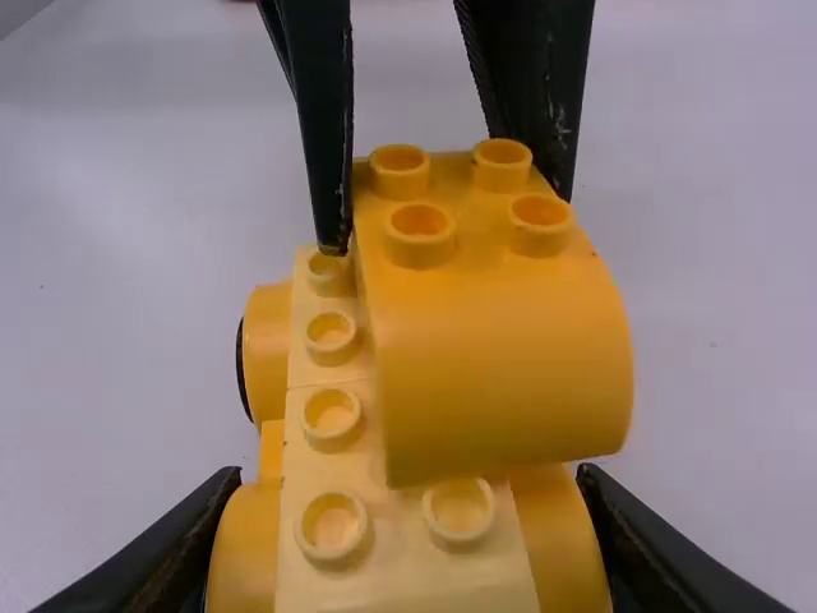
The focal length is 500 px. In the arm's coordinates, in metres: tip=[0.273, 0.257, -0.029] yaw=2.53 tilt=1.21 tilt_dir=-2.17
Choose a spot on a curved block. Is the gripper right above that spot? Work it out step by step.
Curved block: pixel (506, 345)
Where the gripper would land: (413, 496)
Error right in the picture ≈ 0.013 m
Error up in the picture ≈ -0.001 m
Picture right, in the arm's axes = (cos(yaw), sin(yaw)) = (cos(2.53), sin(2.53)) = (-0.819, 0.574)
Picture up, in the arm's axes = (-sin(yaw), cos(yaw)) = (-0.574, -0.819)
Move = error right × picture right + error up × picture up = 0.013 × (-0.819, 0.574) + (-0.001) × (-0.574, -0.819) = (-0.010, 0.008) m
New position = tip + move = (0.273, 0.257) + (-0.010, 0.008) = (0.263, 0.265) m
Length of the move = √((-0.010)² + 0.008²) = 0.013 m
Lined up (within 0.02 m)? 0.013 < 0.02, so yes
